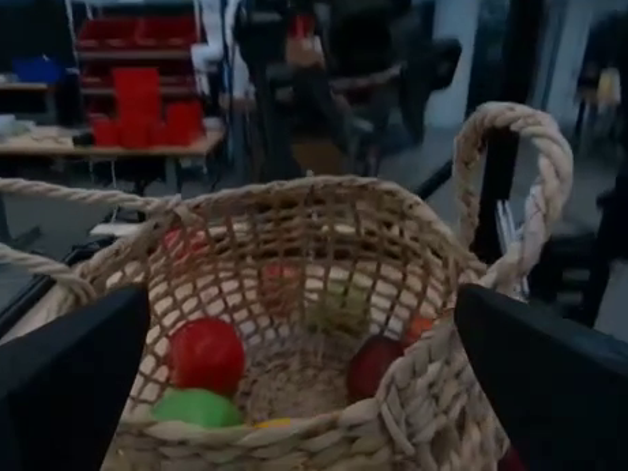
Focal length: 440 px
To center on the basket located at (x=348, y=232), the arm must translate right.
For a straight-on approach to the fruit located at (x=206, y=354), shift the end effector 7.5 cm to the left and 20.5 cm down.
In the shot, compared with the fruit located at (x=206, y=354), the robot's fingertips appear higher.
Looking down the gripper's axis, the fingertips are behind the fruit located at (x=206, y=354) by 26.5 cm.
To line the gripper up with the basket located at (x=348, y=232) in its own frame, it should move 6.0 cm to the right and 8.7 cm down.
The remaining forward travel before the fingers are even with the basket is 29.1 cm.
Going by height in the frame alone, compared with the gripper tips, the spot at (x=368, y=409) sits lower.
